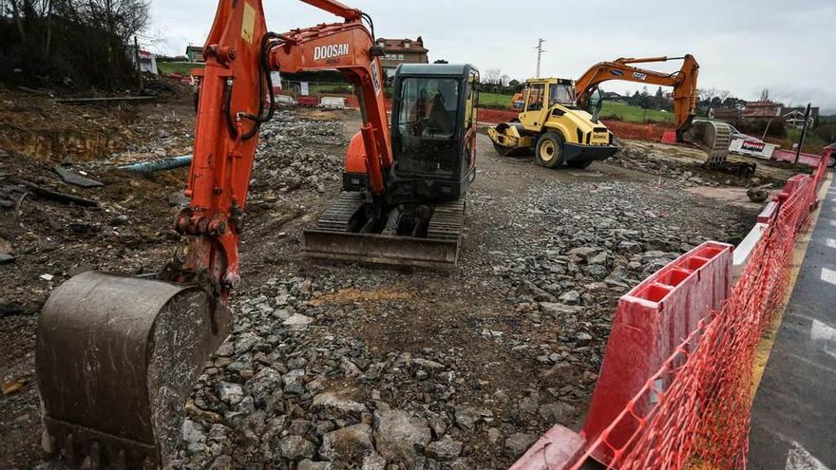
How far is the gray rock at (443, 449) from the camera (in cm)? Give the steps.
Edge pixels: (424, 448), (462, 448)
Physical size ~ 23.2 cm
Size in pixels = 462 - 424 = 38 px
Focal length ~ 470 px
Depth = focal length * physical size / size in pixels = 470 * 23.2 / 38 = 286.9 cm
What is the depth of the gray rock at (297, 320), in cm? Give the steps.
Edge pixels: (286, 318), (312, 321)
Physical size ~ 24.0 cm
Size in pixels = sqrt((312 - 286)**2 + (321 - 318)**2) = 26 px
Depth = focal length * physical size / size in pixels = 470 * 24.0 / 26 = 433.8 cm
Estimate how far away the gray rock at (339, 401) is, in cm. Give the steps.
Edge pixels: (311, 402), (365, 404)
Physical size ~ 36.6 cm
Size in pixels = sqrt((365 - 311)**2 + (404 - 402)**2) = 54 px
Depth = focal length * physical size / size in pixels = 470 * 36.6 / 54 = 318.6 cm
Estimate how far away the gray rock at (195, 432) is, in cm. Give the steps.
Edge pixels: (188, 418), (188, 443)
Physical size ~ 16.0 cm
Size in pixels = 443 - 418 = 25 px
Depth = focal length * physical size / size in pixels = 470 * 16.0 / 25 = 300.8 cm
